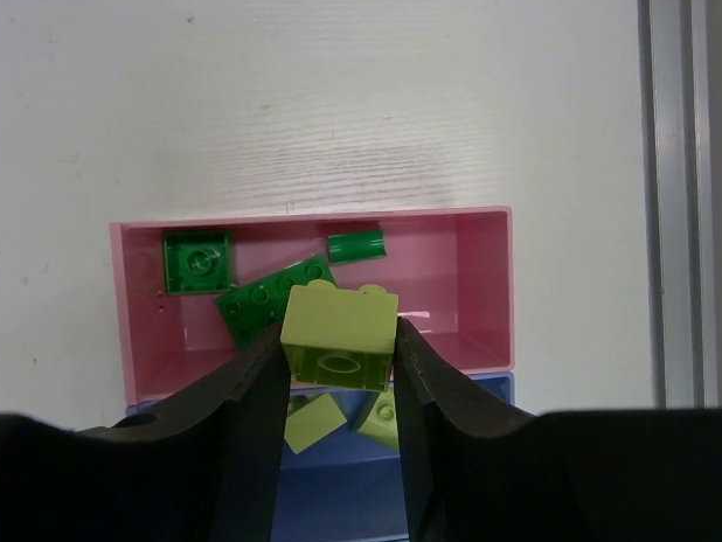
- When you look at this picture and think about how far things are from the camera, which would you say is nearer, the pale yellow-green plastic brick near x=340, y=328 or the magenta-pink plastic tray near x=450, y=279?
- It's the pale yellow-green plastic brick.
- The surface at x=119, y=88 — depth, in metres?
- It's 0.243m away.
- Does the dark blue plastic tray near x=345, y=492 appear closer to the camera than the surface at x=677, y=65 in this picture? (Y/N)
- Y
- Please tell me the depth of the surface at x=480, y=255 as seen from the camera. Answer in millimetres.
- It's 234mm away.
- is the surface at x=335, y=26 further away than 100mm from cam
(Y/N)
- Y
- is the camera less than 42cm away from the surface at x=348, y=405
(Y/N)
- Y
